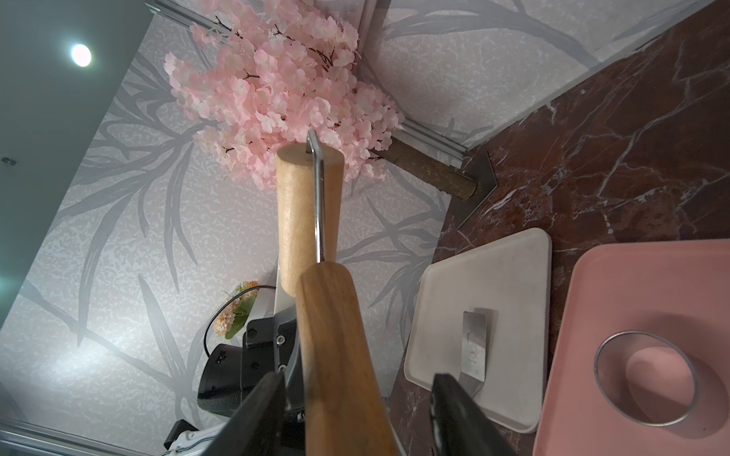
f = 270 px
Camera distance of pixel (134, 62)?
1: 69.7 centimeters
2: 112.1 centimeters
1: 69.7 centimeters
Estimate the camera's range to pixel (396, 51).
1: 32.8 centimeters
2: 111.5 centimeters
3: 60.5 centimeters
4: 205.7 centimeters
3: 60.5 centimeters
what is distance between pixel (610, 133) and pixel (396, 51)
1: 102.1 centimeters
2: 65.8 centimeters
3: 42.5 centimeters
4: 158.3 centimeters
3: 42.5 centimeters
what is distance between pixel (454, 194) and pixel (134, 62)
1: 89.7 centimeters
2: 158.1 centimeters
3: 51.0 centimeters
1: 89.7 centimeters
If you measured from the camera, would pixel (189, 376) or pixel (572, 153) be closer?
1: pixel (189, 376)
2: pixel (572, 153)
2: pixel (572, 153)
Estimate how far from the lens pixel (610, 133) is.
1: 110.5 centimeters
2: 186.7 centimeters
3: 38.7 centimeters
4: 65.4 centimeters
3: 38.7 centimeters
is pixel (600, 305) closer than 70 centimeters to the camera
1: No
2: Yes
2: Yes
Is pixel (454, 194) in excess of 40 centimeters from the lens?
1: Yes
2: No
1: Yes
